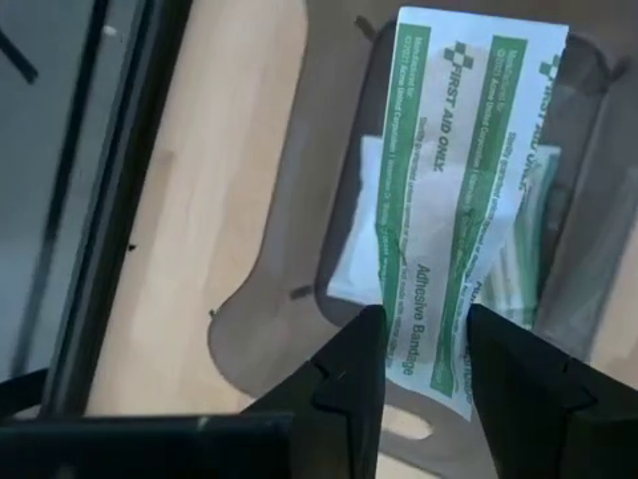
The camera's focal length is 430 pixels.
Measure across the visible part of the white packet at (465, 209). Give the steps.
True size: about 3.1 cm
Edge pixels: (380, 187), (512, 221)
Apparent size = sqrt((512 - 380)^2 + (221 - 187)^2) = 136 px
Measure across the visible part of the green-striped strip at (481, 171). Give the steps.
True size: about 8.0 cm
Edge pixels: (436, 389), (510, 37)
Apparent size = sqrt((510 - 436)^2 + (389 - 37)^2) = 360 px
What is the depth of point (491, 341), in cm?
8.6
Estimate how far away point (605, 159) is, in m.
0.196
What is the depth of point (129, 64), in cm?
25.1
